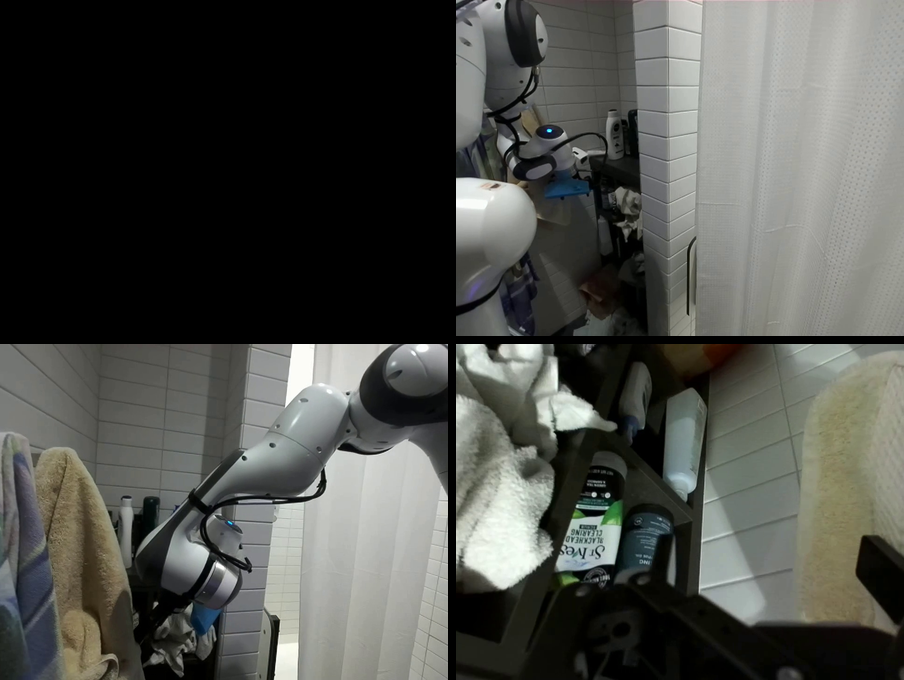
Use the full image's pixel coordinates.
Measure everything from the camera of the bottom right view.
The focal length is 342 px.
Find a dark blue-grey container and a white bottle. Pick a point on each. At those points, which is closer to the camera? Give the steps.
Dark blue-grey container: at (646, 537), depth ≈ 42.5 cm
White bottle: at (686, 437), depth ≈ 53.6 cm
Comparison: 42.5 < 53.6
Closer: dark blue-grey container
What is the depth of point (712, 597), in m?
0.428
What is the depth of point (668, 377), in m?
0.595
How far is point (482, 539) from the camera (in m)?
0.233
